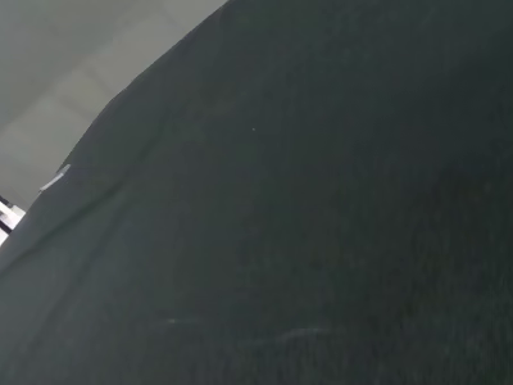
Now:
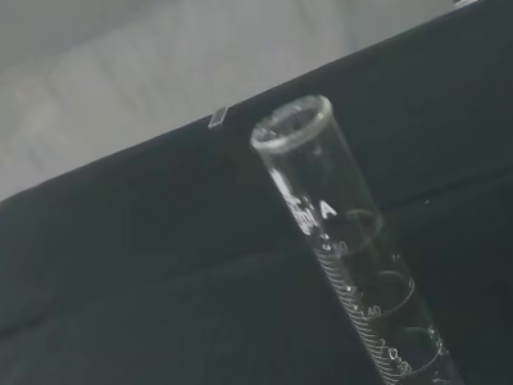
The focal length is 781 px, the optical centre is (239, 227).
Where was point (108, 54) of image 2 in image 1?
out of view
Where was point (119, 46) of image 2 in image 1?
out of view
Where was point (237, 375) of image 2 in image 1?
[328, 140]
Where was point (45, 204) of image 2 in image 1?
[142, 87]
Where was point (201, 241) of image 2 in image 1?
[291, 36]
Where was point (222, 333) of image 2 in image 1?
[310, 107]
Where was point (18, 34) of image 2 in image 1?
out of view
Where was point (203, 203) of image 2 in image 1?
[295, 4]
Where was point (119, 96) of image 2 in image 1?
hidden
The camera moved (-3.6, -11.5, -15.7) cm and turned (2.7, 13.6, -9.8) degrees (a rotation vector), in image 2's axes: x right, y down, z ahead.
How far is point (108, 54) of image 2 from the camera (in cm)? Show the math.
Match in image 1: out of view, so can't triangulate
Depth ≈ 168.7 cm
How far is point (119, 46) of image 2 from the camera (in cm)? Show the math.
Match in image 1: out of view, so can't triangulate
Depth ≈ 167.1 cm
